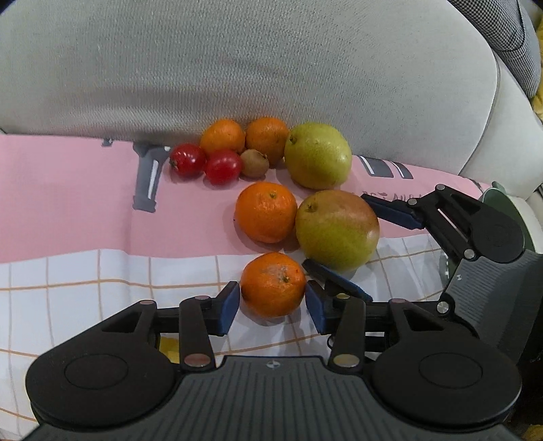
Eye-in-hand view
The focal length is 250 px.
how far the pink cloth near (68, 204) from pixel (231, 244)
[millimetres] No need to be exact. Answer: 140 mm.
